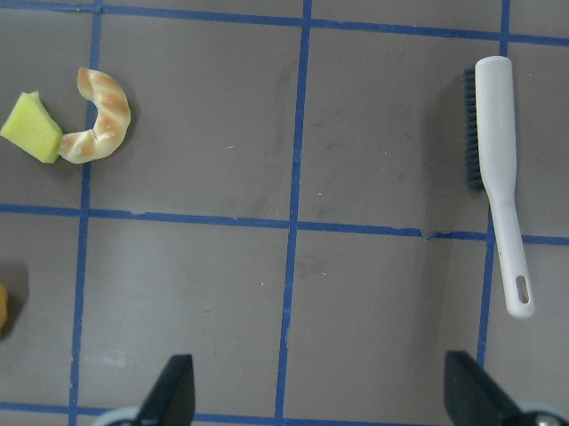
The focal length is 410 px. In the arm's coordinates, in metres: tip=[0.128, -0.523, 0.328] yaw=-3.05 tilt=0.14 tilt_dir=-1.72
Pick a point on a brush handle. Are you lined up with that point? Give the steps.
Brush handle: pixel (492, 71)
Spot straight below the gripper: (290, 273)
Error right in the image ≈ 0.220 m
Error up in the image ≈ 0.216 m
Image right, in the arm's axes = (cos(yaw), sin(yaw)) = (cos(-3.05), sin(-3.05)) = (-0.996, -0.091)
Image up, in the arm's axes = (-sin(yaw), cos(yaw)) = (0.091, -0.996)
Move = error right * image right + error up * image up = 0.220 * (-0.996, -0.091) + 0.216 * (0.091, -0.996) = (-0.199, -0.235) m
Goal = tip + move = (0.128, -0.523) + (-0.199, -0.235) = (-0.071, -0.758) m
Length of the move = sqrt((-0.199)^2 + (-0.235)^2) = 0.308 m
Lined up (within 0.02 m)? 0.308 >= 0.02, so no
